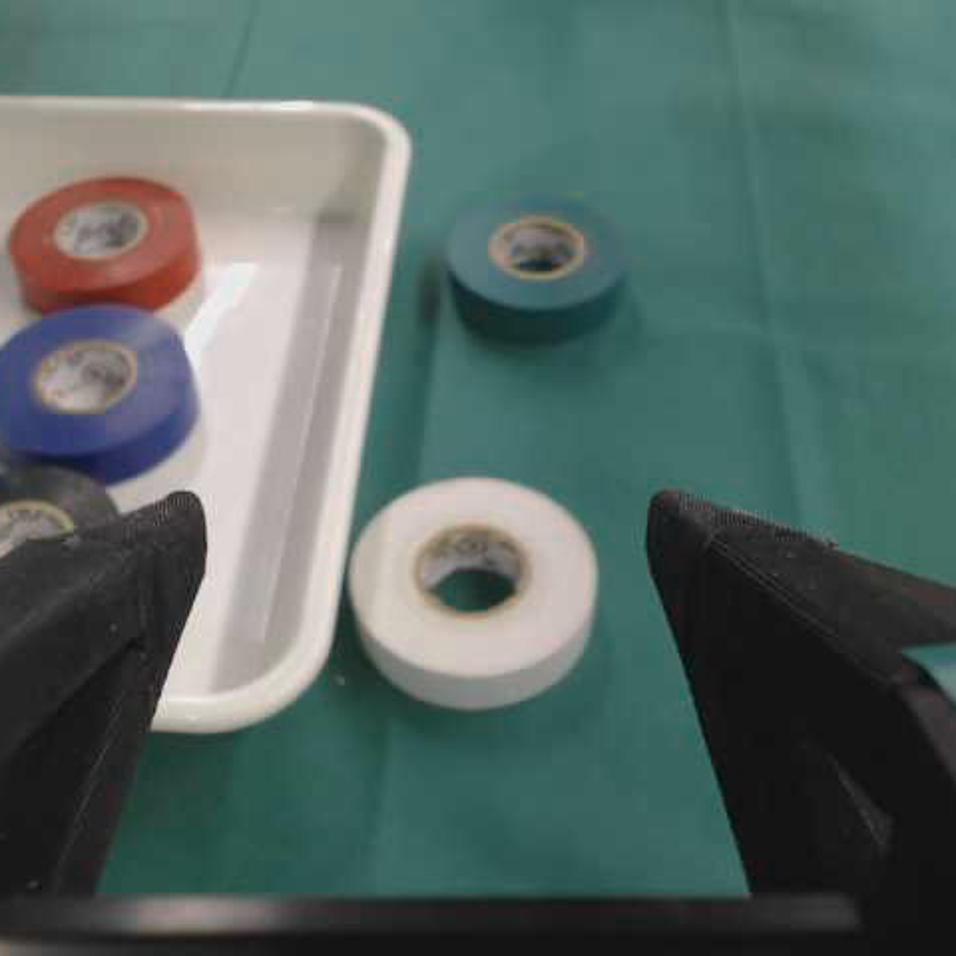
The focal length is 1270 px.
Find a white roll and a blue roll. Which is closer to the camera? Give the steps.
White roll: pixel (496, 656), depth ≈ 36.9 cm
Blue roll: pixel (90, 393), depth ≈ 46.9 cm
Depths: 36.9 < 46.9
Answer: white roll
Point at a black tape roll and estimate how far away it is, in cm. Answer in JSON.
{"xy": [18, 506], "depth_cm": 41.1}
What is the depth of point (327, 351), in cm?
47.9
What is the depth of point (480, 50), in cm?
62.5
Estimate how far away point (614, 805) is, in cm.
35.8
